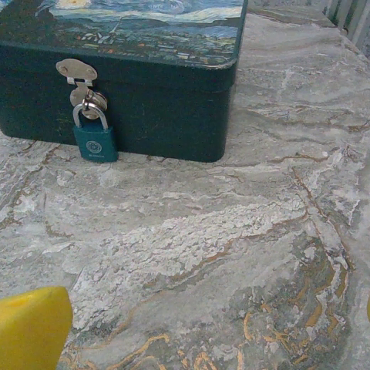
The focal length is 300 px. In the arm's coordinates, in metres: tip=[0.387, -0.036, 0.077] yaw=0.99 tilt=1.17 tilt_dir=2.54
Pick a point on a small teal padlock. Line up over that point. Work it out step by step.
Small teal padlock: pixel (94, 138)
Spot straight below the gripper: (214, 349)
Error right in the picture ~ -0.078 m
Error up in the picture ~ 0.116 m
Picture right, in the arm's axes = (cos(yaw), sin(yaw)) = (cos(0.99), sin(0.99)) = (0.549, 0.836)
Picture up, in the arm's axes = (-sin(yaw), cos(yaw)) = (-0.836, 0.549)
Move = error right * picture right + error up * picture up = -0.078 * (0.549, 0.836) + 0.116 * (-0.836, 0.549) = (-0.140, -0.002) m
Target = tip + move = (0.387, -0.036) + (-0.140, -0.002) = (0.247, -0.038) m
Distance to move = sqrt((-0.140)**2 + (-0.002)**2) = 0.140 m
Lined up before the move (within 0.02 m)? 0.140 >= 0.02, so no
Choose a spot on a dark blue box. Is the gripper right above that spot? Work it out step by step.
Dark blue box: pixel (163, 93)
Spot straight below the gripper: (214, 349)
Error right in the picture ~ -0.030 m
Error up in the picture ~ 0.118 m
Picture right, in the arm's axes = (cos(yaw), sin(yaw)) = (cos(0.99), sin(0.99)) = (0.549, 0.836)
Picture up, in the arm's axes = (-sin(yaw), cos(yaw)) = (-0.836, 0.549)
Move = error right * picture right + error up * picture up = -0.030 * (0.549, 0.836) + 0.118 * (-0.836, 0.549) = (-0.115, 0.040) m
Target = tip + move = (0.387, -0.036) + (-0.115, 0.040) = (0.272, 0.004) m
Distance to move = sqrt((-0.115)**2 + 0.040**2) = 0.122 m
Lined up (within 0.02 m)? 0.122 >= 0.02, so no
